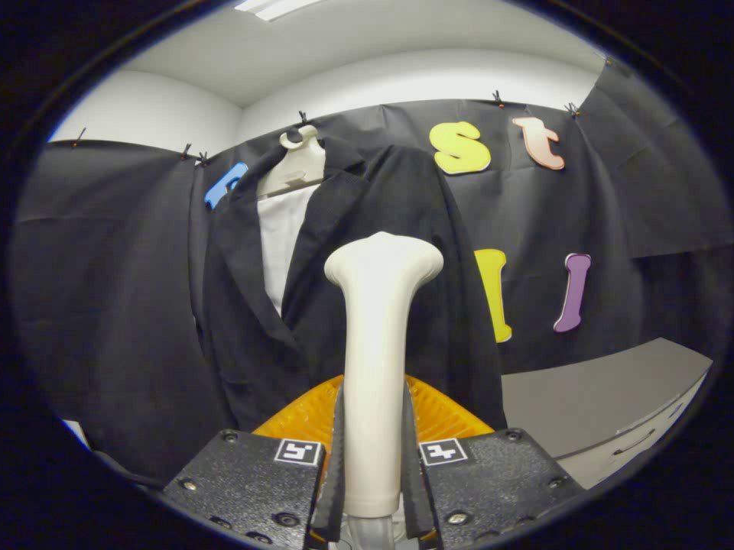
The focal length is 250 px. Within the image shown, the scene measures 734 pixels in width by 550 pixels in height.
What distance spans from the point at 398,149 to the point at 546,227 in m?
0.612

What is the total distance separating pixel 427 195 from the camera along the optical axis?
30.0 cm

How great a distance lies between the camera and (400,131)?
73.8 centimetres

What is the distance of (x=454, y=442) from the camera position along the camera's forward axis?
6.1cm

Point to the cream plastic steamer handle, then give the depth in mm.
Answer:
[376, 367], 117 mm

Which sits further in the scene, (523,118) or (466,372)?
(523,118)

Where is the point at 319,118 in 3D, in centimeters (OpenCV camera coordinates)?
(-21.0, -76.2, 81.9)

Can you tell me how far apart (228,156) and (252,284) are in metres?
1.055

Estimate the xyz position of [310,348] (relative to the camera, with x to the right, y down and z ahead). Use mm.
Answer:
(-73, 107, 294)

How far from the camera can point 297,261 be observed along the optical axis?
297mm

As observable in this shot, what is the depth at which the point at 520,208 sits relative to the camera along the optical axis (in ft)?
2.133

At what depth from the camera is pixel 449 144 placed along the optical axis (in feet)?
2.289

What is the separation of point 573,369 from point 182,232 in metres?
1.416

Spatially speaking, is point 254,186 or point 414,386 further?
point 254,186

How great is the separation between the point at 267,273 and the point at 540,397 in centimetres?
52.7

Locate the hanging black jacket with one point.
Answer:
(248,344)

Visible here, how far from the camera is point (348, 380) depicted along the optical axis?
0.118m

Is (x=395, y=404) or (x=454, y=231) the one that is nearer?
(x=395, y=404)

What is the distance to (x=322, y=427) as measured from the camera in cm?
8.3
